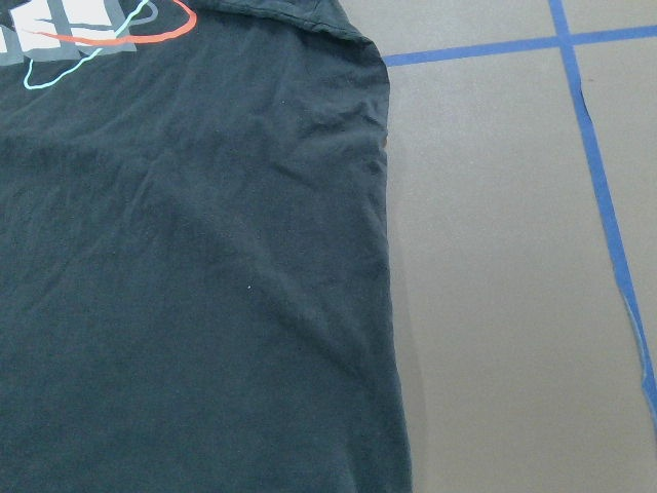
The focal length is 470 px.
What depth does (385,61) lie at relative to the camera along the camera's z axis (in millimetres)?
378

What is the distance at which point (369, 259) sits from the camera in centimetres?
32.3

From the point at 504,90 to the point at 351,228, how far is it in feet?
0.519

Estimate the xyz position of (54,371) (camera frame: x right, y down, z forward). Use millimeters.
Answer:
(-186, 86, 321)

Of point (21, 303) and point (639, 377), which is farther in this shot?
point (21, 303)

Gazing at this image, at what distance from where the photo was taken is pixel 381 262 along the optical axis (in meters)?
0.321

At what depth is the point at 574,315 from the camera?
303 mm

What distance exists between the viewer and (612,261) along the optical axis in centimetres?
31.1

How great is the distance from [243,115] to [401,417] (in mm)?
247

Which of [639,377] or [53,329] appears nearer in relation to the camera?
[639,377]

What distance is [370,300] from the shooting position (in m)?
0.314

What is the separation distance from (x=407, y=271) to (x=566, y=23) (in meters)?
0.237

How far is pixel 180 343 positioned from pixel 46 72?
0.268m

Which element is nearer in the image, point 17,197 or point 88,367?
point 88,367

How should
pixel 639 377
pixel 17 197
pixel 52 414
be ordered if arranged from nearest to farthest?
1. pixel 639 377
2. pixel 52 414
3. pixel 17 197

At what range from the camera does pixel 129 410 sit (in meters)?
0.309

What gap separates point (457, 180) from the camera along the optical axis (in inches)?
13.37

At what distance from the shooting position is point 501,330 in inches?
12.00

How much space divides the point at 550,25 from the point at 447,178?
155 millimetres

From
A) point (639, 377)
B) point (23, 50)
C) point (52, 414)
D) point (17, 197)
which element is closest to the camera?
point (639, 377)

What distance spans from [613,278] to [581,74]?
157mm

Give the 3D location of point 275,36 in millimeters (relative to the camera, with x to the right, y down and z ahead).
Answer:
(-45, -171, 390)

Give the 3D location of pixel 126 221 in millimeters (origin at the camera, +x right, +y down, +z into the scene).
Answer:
(-150, -17, 350)
